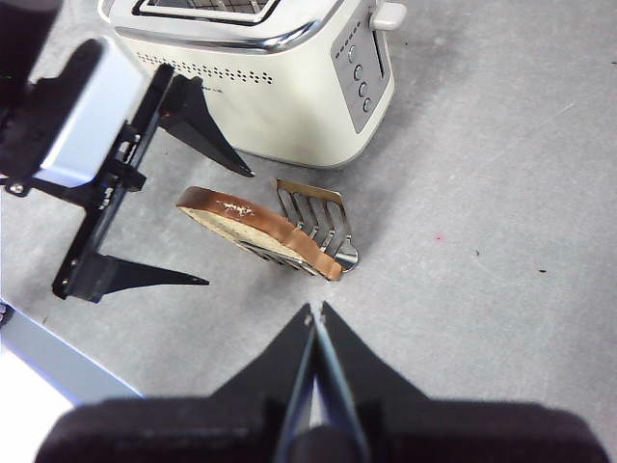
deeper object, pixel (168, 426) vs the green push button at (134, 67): Not in view
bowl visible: No
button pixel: (388, 14)
